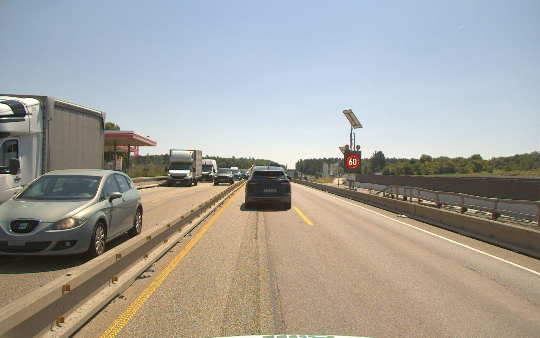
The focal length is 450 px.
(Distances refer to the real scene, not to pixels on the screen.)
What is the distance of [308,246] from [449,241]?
11.4 feet

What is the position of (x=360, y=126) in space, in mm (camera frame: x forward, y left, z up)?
(36708, -6943, 3020)

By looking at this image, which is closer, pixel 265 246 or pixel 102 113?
pixel 265 246

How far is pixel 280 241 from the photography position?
9.51 metres

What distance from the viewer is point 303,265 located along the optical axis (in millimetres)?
7233

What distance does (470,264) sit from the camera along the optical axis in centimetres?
753

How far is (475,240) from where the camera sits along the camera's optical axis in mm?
10598

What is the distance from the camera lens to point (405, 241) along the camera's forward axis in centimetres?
984

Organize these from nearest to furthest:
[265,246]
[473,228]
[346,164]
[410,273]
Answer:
[410,273], [265,246], [473,228], [346,164]

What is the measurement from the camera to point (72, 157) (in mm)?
12880

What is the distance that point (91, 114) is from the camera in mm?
14324

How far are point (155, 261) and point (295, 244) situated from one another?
3.04m

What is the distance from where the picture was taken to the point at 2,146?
11.8 metres

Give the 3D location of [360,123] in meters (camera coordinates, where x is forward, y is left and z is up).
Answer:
(36.37, -6.92, 3.23)

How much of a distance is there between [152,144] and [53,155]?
54434 mm

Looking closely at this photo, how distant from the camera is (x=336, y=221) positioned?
1340 centimetres

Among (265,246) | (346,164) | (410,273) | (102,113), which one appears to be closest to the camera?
(410,273)

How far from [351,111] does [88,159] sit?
25247mm

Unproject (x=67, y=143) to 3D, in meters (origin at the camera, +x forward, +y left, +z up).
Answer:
(12.59, 5.75, 0.60)

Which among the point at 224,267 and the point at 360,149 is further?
the point at 360,149

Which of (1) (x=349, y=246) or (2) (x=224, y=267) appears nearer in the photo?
(2) (x=224, y=267)

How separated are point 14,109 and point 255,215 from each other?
7483 mm

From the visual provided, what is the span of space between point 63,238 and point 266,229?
17.2ft
